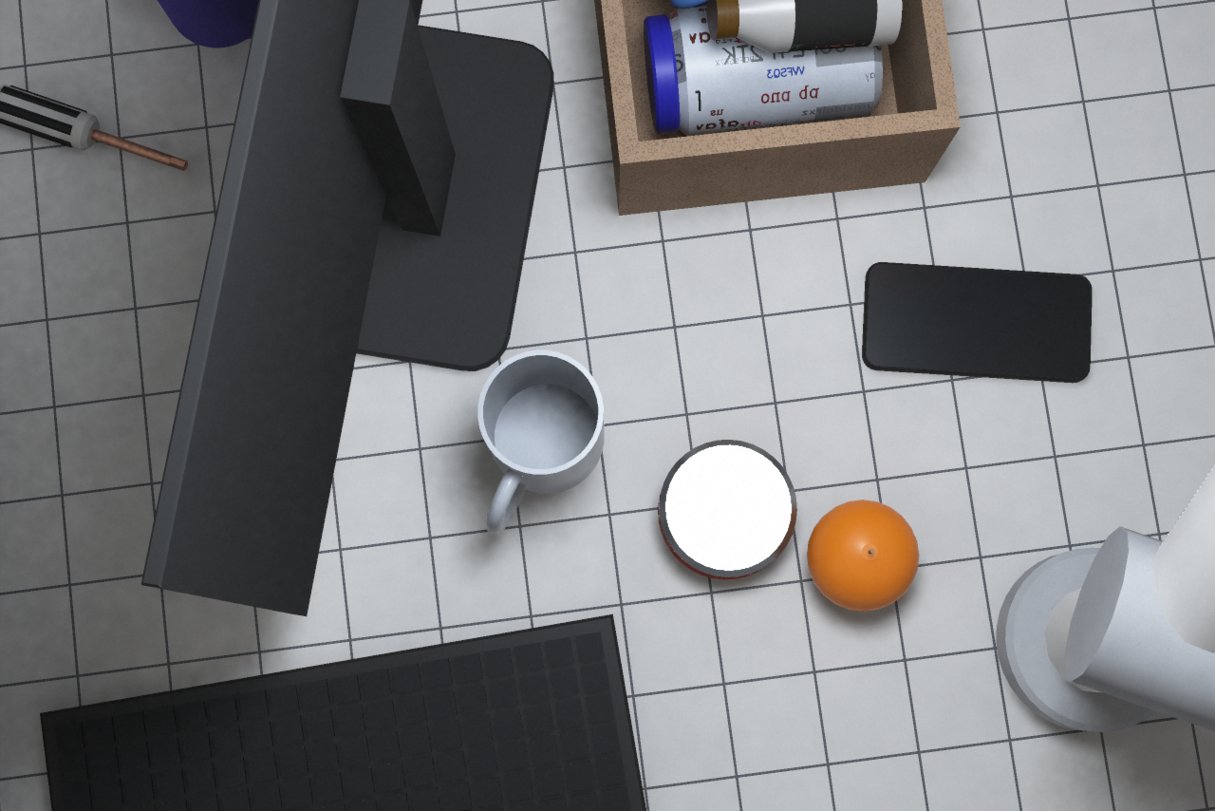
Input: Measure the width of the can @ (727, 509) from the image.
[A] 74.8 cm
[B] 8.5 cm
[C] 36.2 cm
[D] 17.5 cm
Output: B
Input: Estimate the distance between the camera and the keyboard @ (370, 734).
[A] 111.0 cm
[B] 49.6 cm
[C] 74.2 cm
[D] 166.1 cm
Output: A
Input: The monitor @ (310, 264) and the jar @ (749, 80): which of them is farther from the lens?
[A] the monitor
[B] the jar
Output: B
